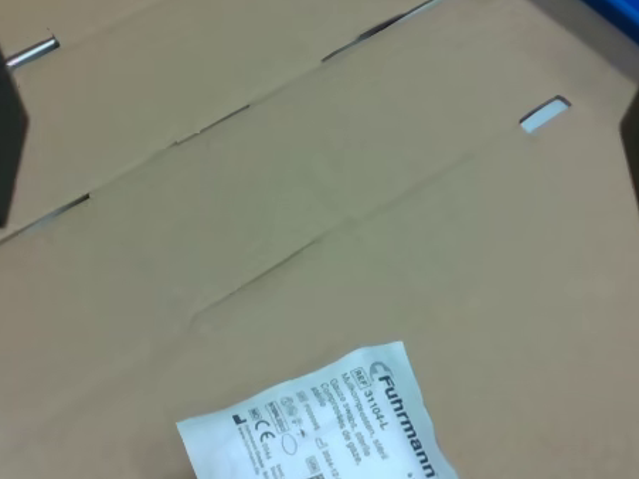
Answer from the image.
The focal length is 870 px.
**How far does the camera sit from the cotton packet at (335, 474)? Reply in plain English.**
It's 27.6 cm away.

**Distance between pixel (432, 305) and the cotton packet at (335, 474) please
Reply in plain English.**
Roughly 8.7 cm.

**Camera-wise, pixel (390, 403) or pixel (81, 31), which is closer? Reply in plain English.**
Pixel (390, 403), I think.

